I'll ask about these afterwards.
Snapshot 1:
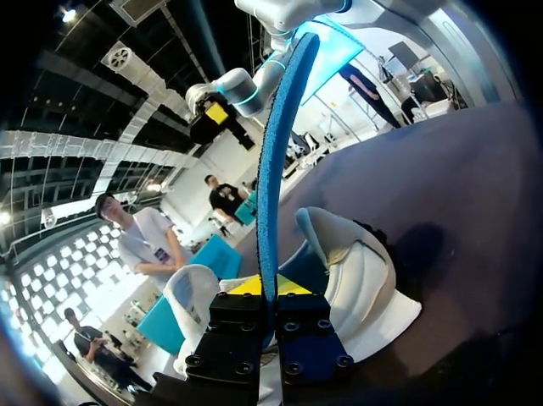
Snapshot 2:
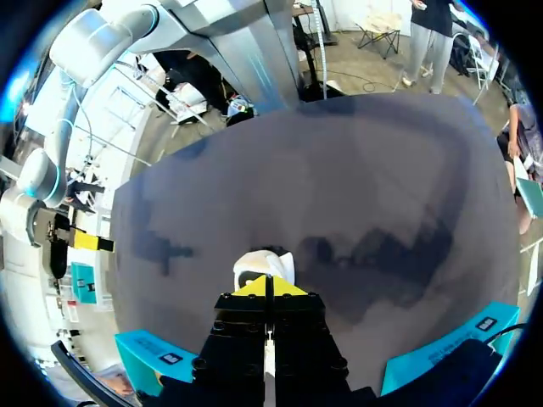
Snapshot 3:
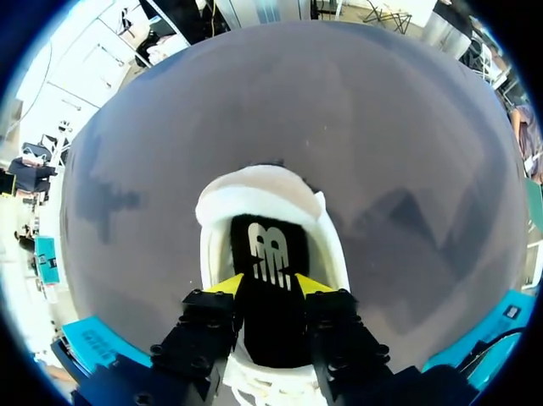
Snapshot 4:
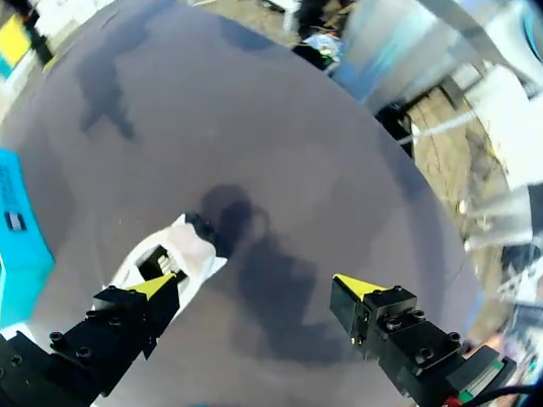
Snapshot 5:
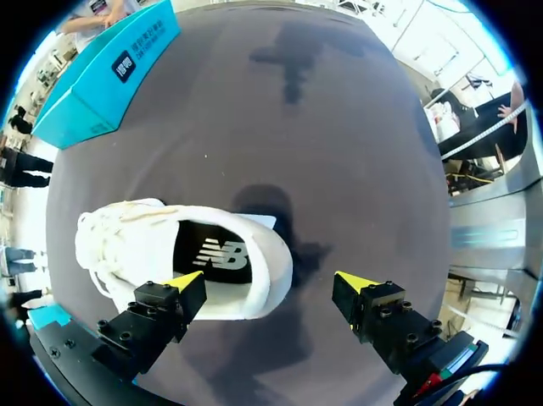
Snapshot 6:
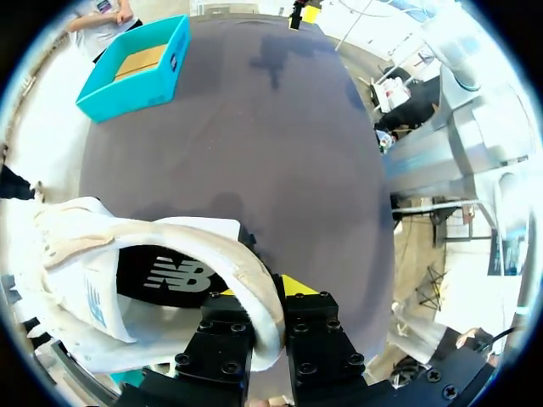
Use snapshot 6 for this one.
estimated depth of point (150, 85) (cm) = 29.0
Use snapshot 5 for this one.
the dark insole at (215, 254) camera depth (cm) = 16.0
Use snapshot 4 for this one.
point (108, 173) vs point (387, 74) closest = point (108, 173)
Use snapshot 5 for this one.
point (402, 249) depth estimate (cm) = 21.2
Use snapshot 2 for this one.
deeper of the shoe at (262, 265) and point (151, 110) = point (151, 110)
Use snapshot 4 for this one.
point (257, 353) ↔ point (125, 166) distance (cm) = 38.2
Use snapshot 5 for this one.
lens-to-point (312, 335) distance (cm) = 18.8
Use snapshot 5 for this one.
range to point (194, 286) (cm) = 8.8
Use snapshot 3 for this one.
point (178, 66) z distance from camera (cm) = 23.7
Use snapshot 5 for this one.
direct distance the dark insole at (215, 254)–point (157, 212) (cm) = 6.8
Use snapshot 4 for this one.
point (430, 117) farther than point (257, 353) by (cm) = 107.6
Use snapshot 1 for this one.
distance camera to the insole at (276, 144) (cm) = 7.1
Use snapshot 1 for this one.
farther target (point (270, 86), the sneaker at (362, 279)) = point (270, 86)
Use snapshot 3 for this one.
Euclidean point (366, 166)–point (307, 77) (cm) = 14.0
